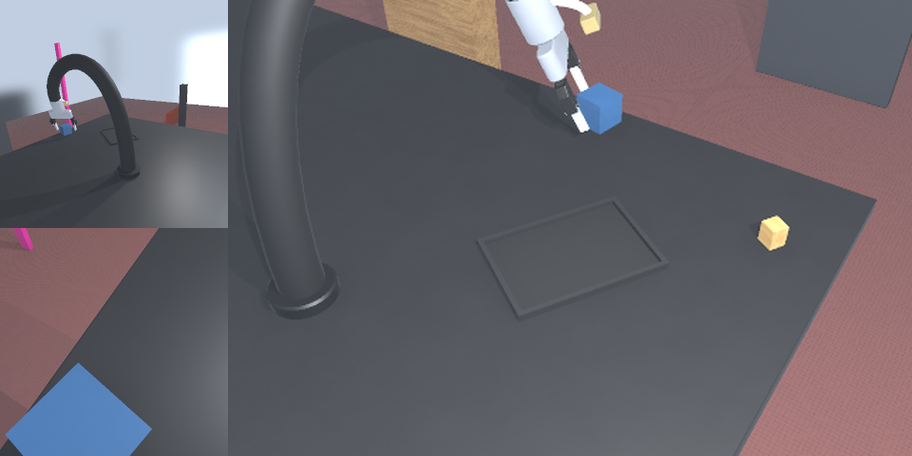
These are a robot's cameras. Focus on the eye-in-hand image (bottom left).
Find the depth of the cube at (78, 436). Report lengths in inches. 4.8
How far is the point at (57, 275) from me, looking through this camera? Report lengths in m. 1.390
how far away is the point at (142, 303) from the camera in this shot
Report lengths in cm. 22.2
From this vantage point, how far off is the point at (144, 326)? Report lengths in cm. 21.2
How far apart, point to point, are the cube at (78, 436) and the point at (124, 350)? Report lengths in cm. 9.5
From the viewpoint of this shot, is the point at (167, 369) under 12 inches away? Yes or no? yes
